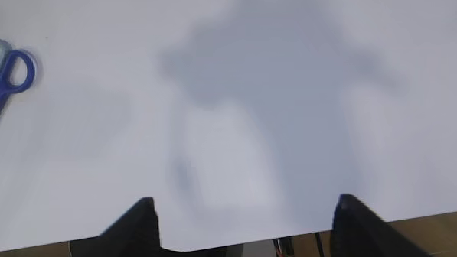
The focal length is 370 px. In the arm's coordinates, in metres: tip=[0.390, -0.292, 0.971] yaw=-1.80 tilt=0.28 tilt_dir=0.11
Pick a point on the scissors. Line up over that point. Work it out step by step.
Scissors: pixel (9, 56)
Where the gripper would land: (260, 123)
Offset right in the picture ≈ -0.201 m
Offset up in the picture ≈ 0.054 m
Picture right, in the arm's axes = (cos(yaw), sin(yaw)) = (cos(-1.80), sin(-1.80)) = (-0.227, -0.974)
Picture up, in the arm's axes = (-sin(yaw), cos(yaw)) = (0.974, -0.227)
Move = offset right · picture right + offset up · picture up = -0.201 · (-0.227, -0.974) + 0.054 · (0.974, -0.227) = (0.098, 0.184) m
Target = tip + move = (0.390, -0.292) + (0.098, 0.184) = (0.488, -0.108) m
Distance to move = √(0.098² + 0.184²) = 0.208 m
Already lined up (within 0.02 m)? 0.208 ≥ 0.02, so no
